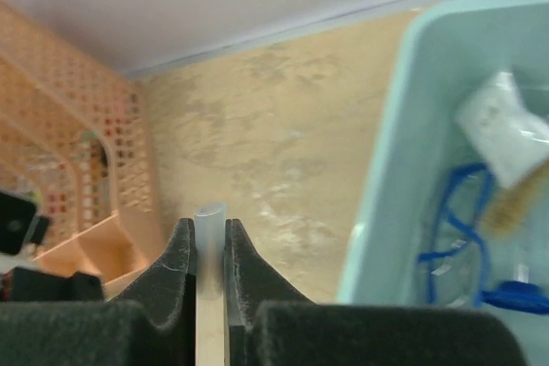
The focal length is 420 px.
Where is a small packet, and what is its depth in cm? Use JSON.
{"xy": [516, 141], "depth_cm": 31.1}
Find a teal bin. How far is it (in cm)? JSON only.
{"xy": [542, 34], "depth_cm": 28.8}
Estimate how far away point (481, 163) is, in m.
0.354
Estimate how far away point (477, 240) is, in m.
0.330
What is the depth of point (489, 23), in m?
0.293
